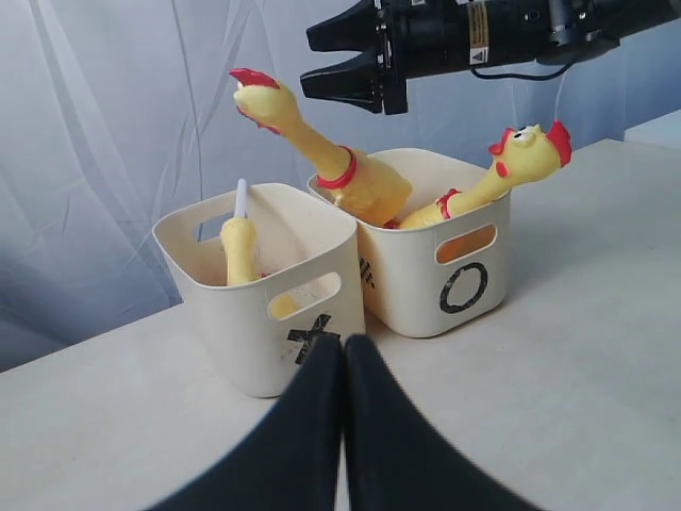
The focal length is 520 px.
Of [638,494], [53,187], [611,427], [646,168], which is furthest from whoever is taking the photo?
[646,168]

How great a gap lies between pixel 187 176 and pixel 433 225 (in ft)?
1.52

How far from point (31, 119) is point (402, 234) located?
536mm

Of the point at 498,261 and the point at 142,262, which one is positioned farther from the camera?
the point at 142,262

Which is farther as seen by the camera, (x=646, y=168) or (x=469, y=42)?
(x=646, y=168)

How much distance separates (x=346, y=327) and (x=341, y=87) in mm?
245

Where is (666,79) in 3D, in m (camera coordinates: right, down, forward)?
(0.733, -0.340, 1.184)

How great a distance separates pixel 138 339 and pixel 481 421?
43.5cm

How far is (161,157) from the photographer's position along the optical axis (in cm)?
80.0

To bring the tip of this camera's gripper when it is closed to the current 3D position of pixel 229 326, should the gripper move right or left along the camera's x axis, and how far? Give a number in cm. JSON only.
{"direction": "left", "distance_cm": 10.6}

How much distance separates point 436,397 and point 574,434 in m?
0.12

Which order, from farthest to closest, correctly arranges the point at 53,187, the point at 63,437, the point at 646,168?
1. the point at 646,168
2. the point at 53,187
3. the point at 63,437

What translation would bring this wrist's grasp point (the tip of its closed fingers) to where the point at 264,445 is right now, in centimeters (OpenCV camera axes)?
(-1.2, -0.2, -4.7)

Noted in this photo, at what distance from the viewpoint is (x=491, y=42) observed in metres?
0.45

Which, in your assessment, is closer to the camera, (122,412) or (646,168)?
(122,412)

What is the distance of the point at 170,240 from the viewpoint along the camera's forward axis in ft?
2.09

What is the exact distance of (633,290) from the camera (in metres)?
0.62

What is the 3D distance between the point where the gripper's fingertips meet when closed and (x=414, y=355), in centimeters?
46.8

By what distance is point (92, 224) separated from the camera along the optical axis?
0.80 m

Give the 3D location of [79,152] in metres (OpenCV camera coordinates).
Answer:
(-0.369, -0.111, 0.749)

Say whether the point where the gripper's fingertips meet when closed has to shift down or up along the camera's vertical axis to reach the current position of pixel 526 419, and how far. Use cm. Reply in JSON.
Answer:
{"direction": "down", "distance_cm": 13.6}

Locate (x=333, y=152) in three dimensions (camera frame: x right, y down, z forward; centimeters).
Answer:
(-0.6, -8.2, 54.5)

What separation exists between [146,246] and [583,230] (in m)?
0.67

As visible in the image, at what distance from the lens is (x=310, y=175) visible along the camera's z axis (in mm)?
918

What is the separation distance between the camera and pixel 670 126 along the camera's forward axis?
103.8 cm

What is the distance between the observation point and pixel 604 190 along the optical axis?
2.848 feet

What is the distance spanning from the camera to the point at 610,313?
585 millimetres
